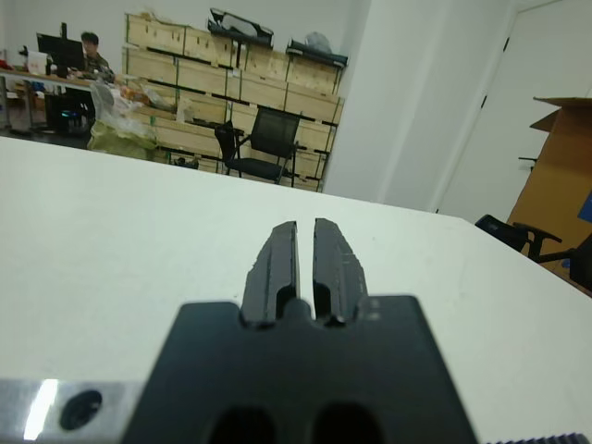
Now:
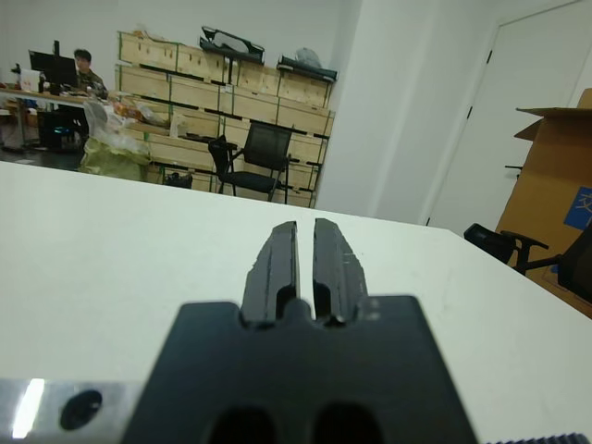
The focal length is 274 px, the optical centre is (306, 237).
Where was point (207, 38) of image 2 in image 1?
[215, 21]
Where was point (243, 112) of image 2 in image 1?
[251, 97]
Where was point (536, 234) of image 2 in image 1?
[550, 227]
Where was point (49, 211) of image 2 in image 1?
[51, 187]
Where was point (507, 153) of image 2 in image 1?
[521, 144]
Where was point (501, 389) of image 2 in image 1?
[521, 381]
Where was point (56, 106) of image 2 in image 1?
[64, 90]
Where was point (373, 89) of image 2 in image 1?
[384, 75]
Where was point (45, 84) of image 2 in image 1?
[52, 67]
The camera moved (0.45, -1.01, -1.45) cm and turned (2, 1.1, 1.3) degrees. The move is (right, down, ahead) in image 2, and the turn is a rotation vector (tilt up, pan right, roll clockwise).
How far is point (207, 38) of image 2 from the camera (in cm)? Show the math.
In image 1: (215, 21)
Lens distortion: small
Without the rotation = (215, 21) rotated by (-2, -1.1, -1.3) degrees = (207, 37)
Parallax in y = 37 - 38 = -1 px, too small to triangulate
Estimated depth ≈ 220.8 cm
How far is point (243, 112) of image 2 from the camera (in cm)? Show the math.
In image 1: (251, 97)
Lens distortion: small
Without the rotation = (251, 97) rotated by (-2, -1.1, -1.3) degrees = (243, 110)
Parallax in y = 110 - 112 = -2 px, too small to triangulate
Estimated depth ≈ 234.3 cm
